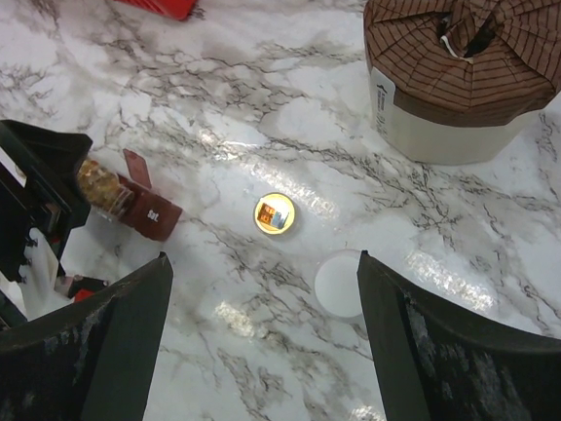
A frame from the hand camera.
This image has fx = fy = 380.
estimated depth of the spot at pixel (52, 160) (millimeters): 298
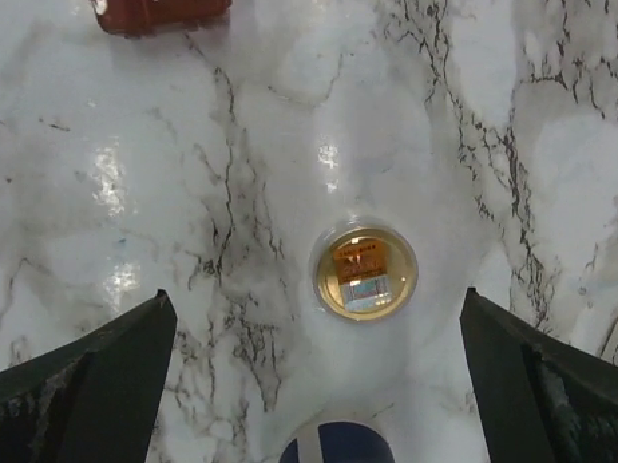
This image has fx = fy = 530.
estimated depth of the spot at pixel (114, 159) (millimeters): 189
